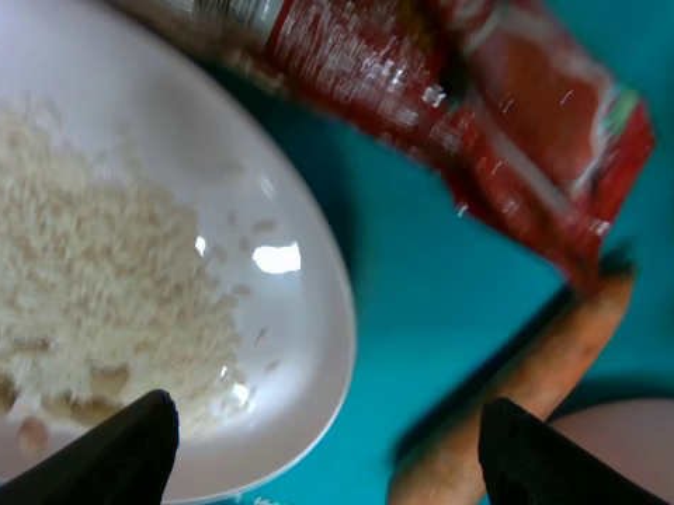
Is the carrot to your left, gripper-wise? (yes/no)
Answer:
no
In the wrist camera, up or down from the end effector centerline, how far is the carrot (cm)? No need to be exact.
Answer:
Moving 6 cm down aligns it.
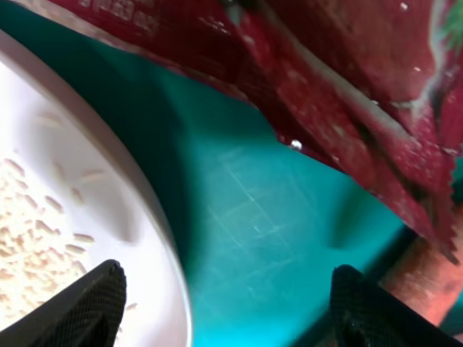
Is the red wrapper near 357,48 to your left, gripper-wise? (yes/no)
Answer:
no
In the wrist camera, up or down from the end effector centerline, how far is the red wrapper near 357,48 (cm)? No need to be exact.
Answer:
Moving 6 cm up aligns it.
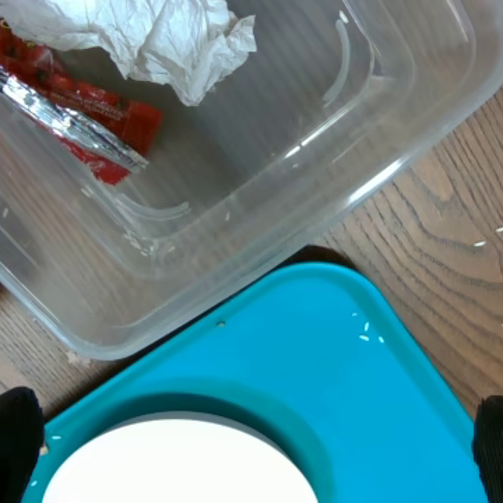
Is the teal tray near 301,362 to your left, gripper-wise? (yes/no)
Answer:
no
